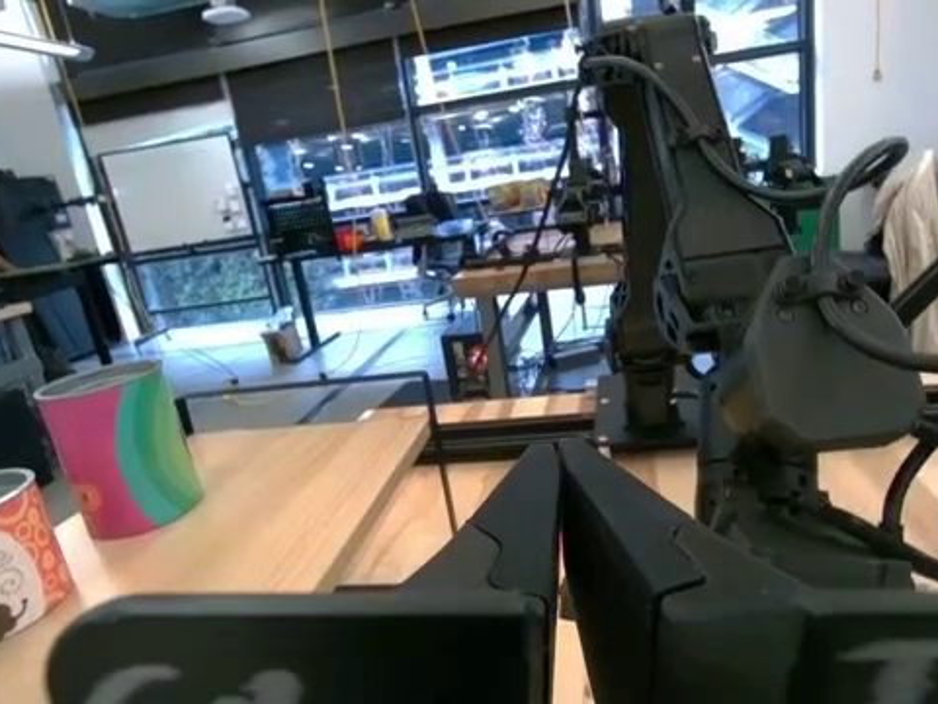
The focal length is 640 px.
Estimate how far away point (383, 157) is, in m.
4.31
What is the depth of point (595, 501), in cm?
8.1
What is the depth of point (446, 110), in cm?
419.4
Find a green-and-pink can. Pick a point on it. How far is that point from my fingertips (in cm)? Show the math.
Where the fingertips would meet: at (553, 469), depth ≈ 11.0 cm
Green-and-pink can: at (108, 409), depth ≈ 32.5 cm
Ahead = object depth − fingertip depth = 32.5 − 11.0 = 21.5 cm
Right of the fingertips ≈ -21.0 cm
Down from the fingertips ≈ 0.7 cm
Straight-line distance = √(ahead² + right² + down²) = √(21.5² + (-21.0)² + 0.7²) = 30.1 cm
